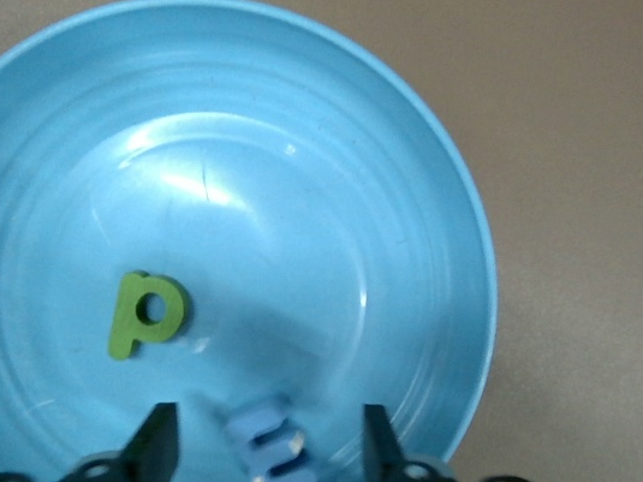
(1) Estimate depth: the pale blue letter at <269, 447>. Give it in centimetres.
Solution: 17.1 cm.
